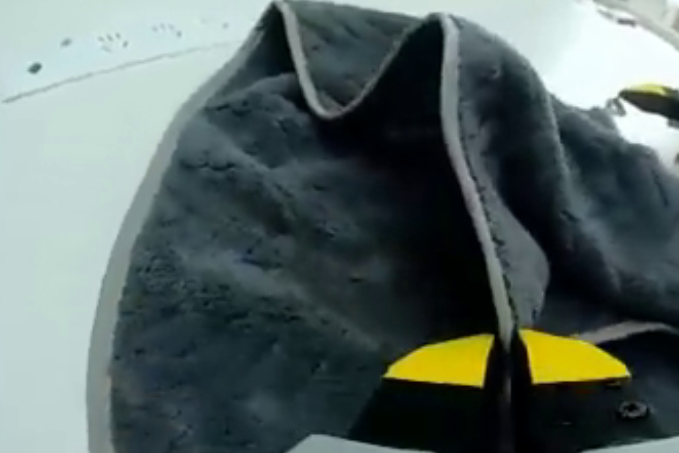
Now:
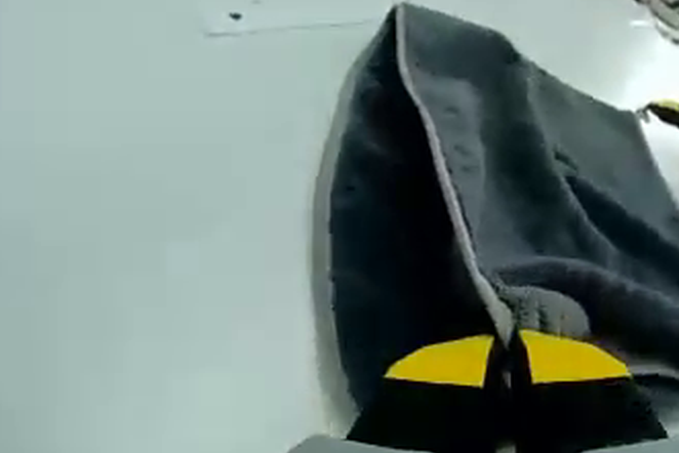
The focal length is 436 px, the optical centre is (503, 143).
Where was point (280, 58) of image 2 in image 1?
[147, 102]
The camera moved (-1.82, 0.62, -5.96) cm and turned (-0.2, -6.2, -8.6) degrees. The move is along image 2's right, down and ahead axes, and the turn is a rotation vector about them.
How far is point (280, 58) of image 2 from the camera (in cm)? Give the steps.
Same point in image 1: (147, 102)
Lens distortion: too large to triangulate
Depth ≈ 24.7 cm
